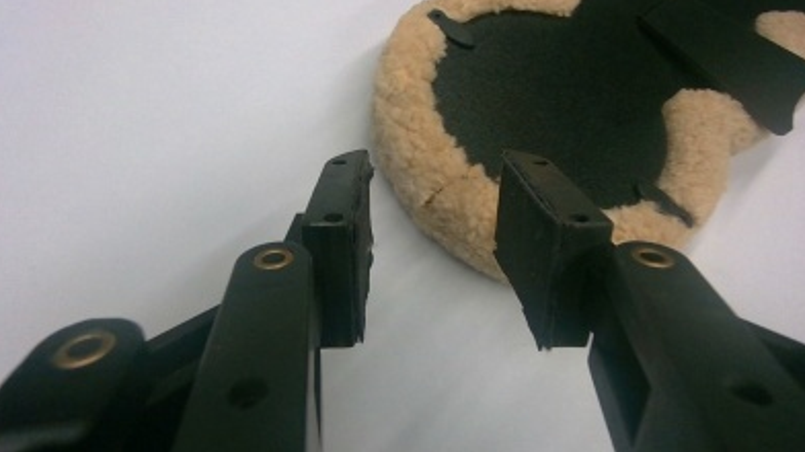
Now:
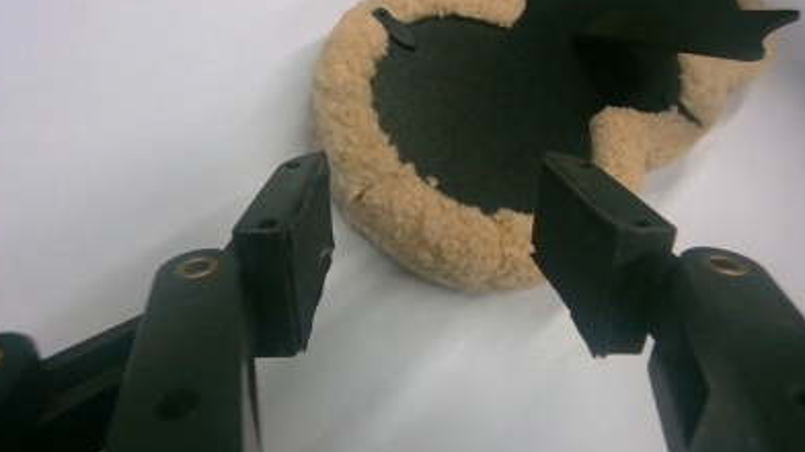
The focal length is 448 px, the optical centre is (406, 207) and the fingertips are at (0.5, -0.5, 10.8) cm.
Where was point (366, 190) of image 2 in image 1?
[436, 194]
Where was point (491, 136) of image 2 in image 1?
[559, 130]
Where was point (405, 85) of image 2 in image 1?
[466, 85]
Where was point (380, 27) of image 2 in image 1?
[437, 29]
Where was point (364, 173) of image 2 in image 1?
[433, 177]
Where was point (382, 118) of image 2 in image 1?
[447, 120]
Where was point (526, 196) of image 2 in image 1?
[602, 190]
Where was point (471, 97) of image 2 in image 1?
[534, 92]
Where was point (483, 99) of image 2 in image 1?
[547, 93]
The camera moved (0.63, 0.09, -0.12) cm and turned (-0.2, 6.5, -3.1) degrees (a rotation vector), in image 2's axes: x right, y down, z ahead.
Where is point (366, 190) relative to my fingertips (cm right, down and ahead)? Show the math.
Same point in image 1: (436, 194)
Lens distortion: small
Corrected for the turn = (436, 194) rotated by (0.2, -6.5, 3.1) degrees = (386, 193)
Shift in x = 386 - 366 = 20 px
Pixels from centre = 386 - 406 = -20 px
Depth = (focal length * move right - pixels from centre * move ahead) / shift = (448 * 0.63 - (-20) * (-0.12)) / 20 = (282.24 - 2.4) / 20 = 279.84 / 20 = 14.0 cm
Right of the camera = (x - centre x) * depth / focal length = (366 - 406) * 14.0 / 448 = -1.2 cm
Down from the camera = (y - centre y) * depth / focal length = (190 - 207) * 14.0 / 448 = -0.5 cm
Offset = (right, down, depth) - fingertips = (-1.2, -0.5, 14.0) - (0.5, -0.5, 10.8) = (-1.7, 0.0, 3.2) cm
Would the fingertips close on that exact spot? no
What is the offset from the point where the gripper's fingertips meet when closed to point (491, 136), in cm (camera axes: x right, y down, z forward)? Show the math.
Same point in image 1: (559, 130)
Lens distortion: small
Corrected for the turn = (559, 130) rotated by (0.2, -6.5, 3.1) degrees = (508, 138)
Shift in x = 508 - 491 = 17 px
Pixels from centre = 508 - 406 = 102 px
Depth = (focal length * move right - pixels from centre * move ahead) / shift = (448 * 0.63 - 102 * (-0.12)) / 17 = (282.24 - (-12.24)) / 17 = 294.48 / 17 = 17.3 cm
Right of the camera = (x - centre x) * depth / focal length = (491 - 406) * 17.3 / 448 = 3.3 cm
Down from the camera = (y - centre y) * depth / focal length = (136 - 207) * 17.3 / 448 = -2.7 cm
Offset = (right, down, depth) - fingertips = (3.3, -2.7, 17.3) - (0.5, -0.5, 10.8) = (2.8, -2.2, 6.5) cm
Would the fingertips close on that exact spot? no
